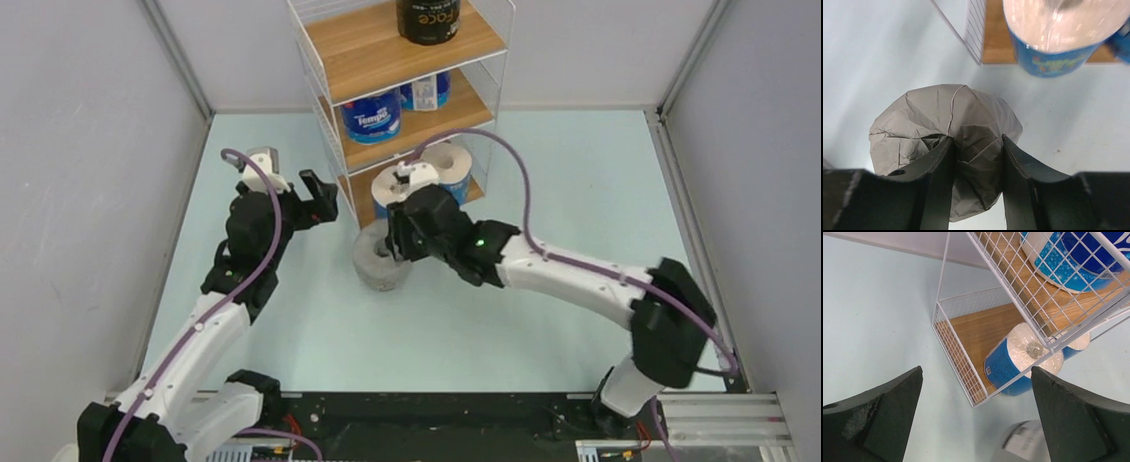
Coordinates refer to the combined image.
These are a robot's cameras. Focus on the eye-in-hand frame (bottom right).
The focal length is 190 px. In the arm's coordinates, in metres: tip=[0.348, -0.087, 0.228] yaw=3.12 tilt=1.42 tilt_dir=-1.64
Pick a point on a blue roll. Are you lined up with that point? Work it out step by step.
Blue roll: pixel (1015, 362)
Going straight down, the gripper lands at: (939, 418)
Gap right in the image ≈ 0.095 m
Gap up in the image ≈ 0.069 m
Image right, in the arm's axes = (cos(yaw), sin(yaw)) = (cos(3.12), sin(3.12)) = (-1.000, 0.022)
Image up, in the arm's axes = (-sin(yaw), cos(yaw)) = (-0.022, -1.000)
Move = gap right × image right + gap up × image up = 0.095 × (-1.000, 0.022) + 0.069 × (-0.022, -1.000) = (-0.097, -0.067) m
Goal = tip + move = (0.348, -0.087) + (-0.097, -0.067) = (0.251, -0.154) m
Distance to move = √((-0.097)² + (-0.067)²) = 0.118 m
Lined up (within 0.02 m)? 0.118 ≥ 0.02, so no
